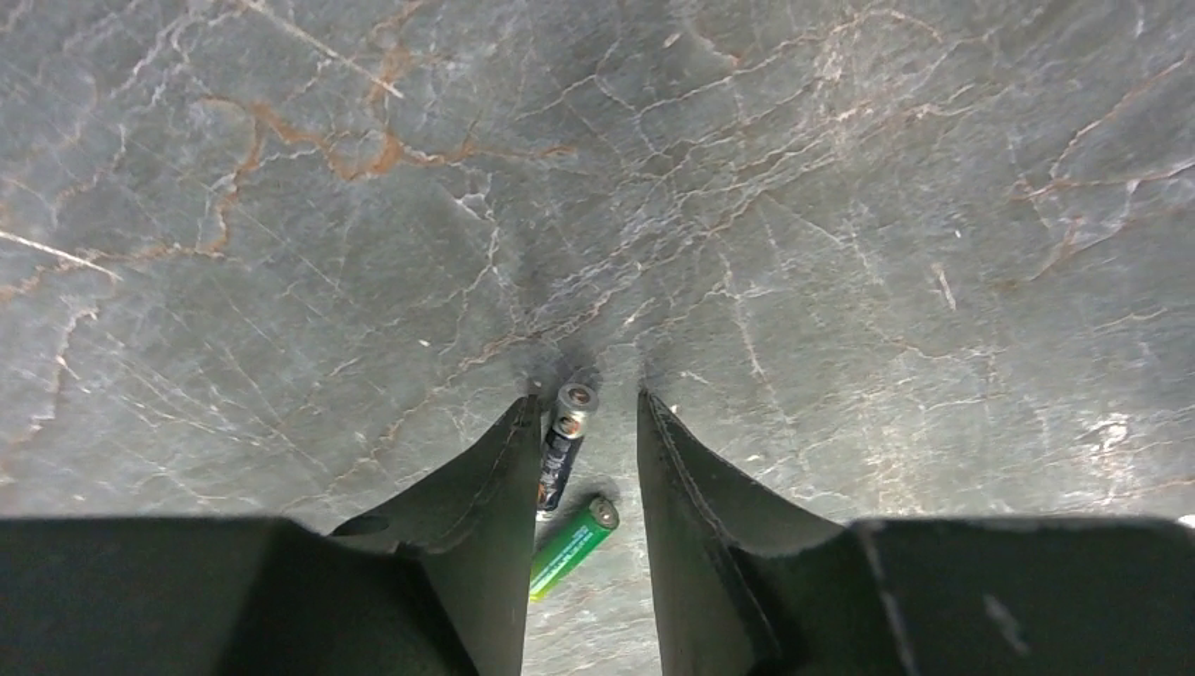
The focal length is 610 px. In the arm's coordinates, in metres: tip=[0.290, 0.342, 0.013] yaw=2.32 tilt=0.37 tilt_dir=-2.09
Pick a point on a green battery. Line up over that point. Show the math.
Green battery: at (571, 547)
Going straight down, the gripper lands at: (590, 400)
Error right in the picture ≈ -0.005 m
Error up in the picture ≈ -0.046 m
Picture right, in the arm's axes = (cos(yaw), sin(yaw)) = (cos(2.32), sin(2.32)) = (-0.681, 0.732)
Picture up, in the arm's axes = (-sin(yaw), cos(yaw)) = (-0.732, -0.681)
Move = error right × picture right + error up × picture up = -0.005 × (-0.681, 0.732) + (-0.046) × (-0.732, -0.681) = (0.037, 0.028) m
New position = tip + move = (0.290, 0.342) + (0.037, 0.028) = (0.327, 0.370) m
Length of the move = √(0.037² + 0.028²) = 0.046 m
Already lined up (within 0.02 m)? 0.046 ≥ 0.02, so no
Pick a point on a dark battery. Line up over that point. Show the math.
Dark battery: at (561, 454)
Going straight down, the gripper lands at: (590, 400)
Error right in the picture ≈ -0.007 m
Error up in the picture ≈ -0.017 m
Picture right, in the arm's axes = (cos(yaw), sin(yaw)) = (cos(2.32), sin(2.32)) = (-0.681, 0.732)
Picture up, in the arm's axes = (-sin(yaw), cos(yaw)) = (-0.732, -0.681)
Move = error right × picture right + error up × picture up = -0.007 × (-0.681, 0.732) + (-0.017) × (-0.732, -0.681) = (0.017, 0.006) m
New position = tip + move = (0.290, 0.342) + (0.017, 0.006) = (0.307, 0.348) m
Length of the move = √(0.017² + 0.006²) = 0.018 m
Already lined up (within 0.02 m)? 0.018 < 0.02, so yes
